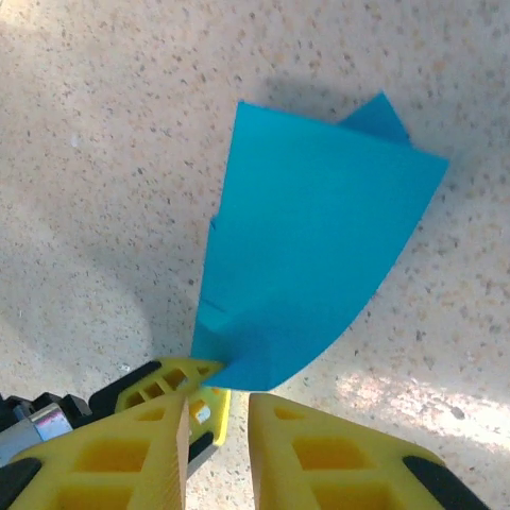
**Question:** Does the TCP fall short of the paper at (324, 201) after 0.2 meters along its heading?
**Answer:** no

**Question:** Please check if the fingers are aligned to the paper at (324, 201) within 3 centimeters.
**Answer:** no

